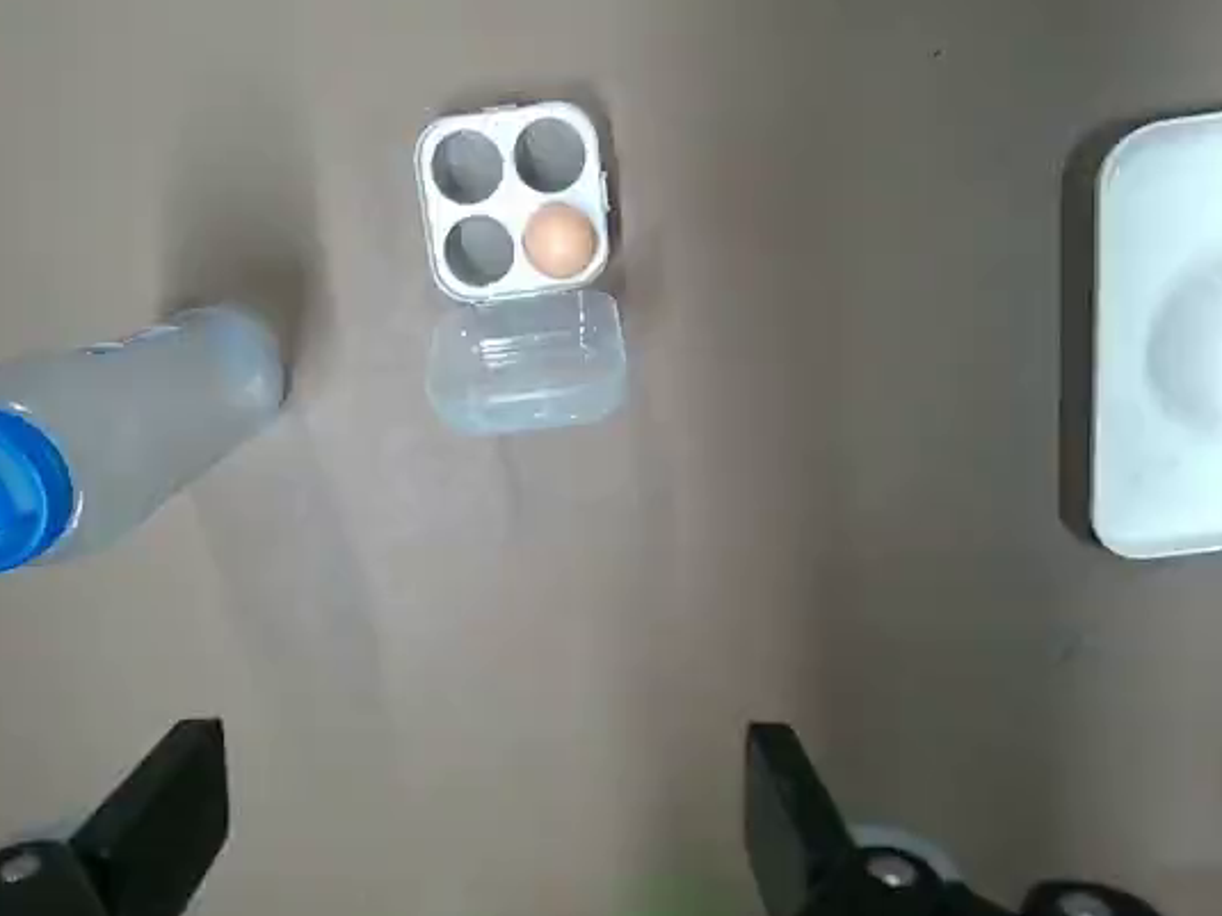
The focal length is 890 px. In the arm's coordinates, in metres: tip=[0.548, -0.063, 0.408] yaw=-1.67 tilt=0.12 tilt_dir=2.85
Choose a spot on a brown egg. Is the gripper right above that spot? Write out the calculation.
Brown egg: at (558, 231)
Spot straight below the gripper: (543, 415)
Error right in the image ≈ 0.005 m
Error up in the image ≈ 0.087 m
Image right, in the arm's axes = (cos(yaw), sin(yaw)) = (cos(-1.67), sin(-1.67)) = (-0.099, -0.995)
Image up, in the arm's axes = (-sin(yaw), cos(yaw)) = (0.995, -0.099)
Move = error right × image right + error up × image up = 0.005 × (-0.099, -0.995) + 0.087 × (0.995, -0.099) = (0.086, -0.014) m
Target = tip + move = (0.548, -0.063) + (0.086, -0.014) = (0.634, -0.077) m
Length of the move = √(0.086² + (-0.014)²) = 0.087 m
Lined up (within 0.02 m)? 0.087 ≥ 0.02, so no
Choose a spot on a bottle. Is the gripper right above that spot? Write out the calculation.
Bottle: at (55, 453)
Spot straight below the gripper: (543, 415)
Error right in the image ≈ -0.180 m
Error up in the image ≈ 0.007 m (measured parallel to the ground, though from here the point appears below the landing spot)
Image right, in the arm's axes = (cos(yaw), sin(yaw)) = (cos(-1.67), sin(-1.67)) = (-0.099, -0.995)
Image up, in the arm's axes = (-sin(yaw), cos(yaw)) = (0.995, -0.099)
Move = error right × image right + error up × image up = -0.180 × (-0.099, -0.995) + 0.007 × (0.995, -0.099) = (0.025, 0.178) m
Target = tip + move = (0.548, -0.063) + (0.025, 0.178) = (0.573, 0.115) m
Length of the move = √(0.025² + 0.178²) = 0.180 m
Lined up (within 0.02 m)? 0.180 ≥ 0.02, so no
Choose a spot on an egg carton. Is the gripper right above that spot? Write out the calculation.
Egg carton: at (512, 161)
Spot straight below the gripper: (543, 415)
Error right in the image ≈ -0.021 m
Error up in the image ≈ 0.126 m
Image right, in the arm's axes = (cos(yaw), sin(yaw)) = (cos(-1.67), sin(-1.67)) = (-0.099, -0.995)
Image up, in the arm's axes = (-sin(yaw), cos(yaw)) = (0.995, -0.099)
Move = error right × image right + error up × image up = -0.021 × (-0.099, -0.995) + 0.126 × (0.995, -0.099) = (0.127, 0.008) m
Target = tip + move = (0.548, -0.063) + (0.127, 0.008) = (0.675, -0.055) m
Length of the move = √(0.127² + 0.008²) = 0.127 m
Lined up (within 0.02 m)? 0.127 ≥ 0.02, so no
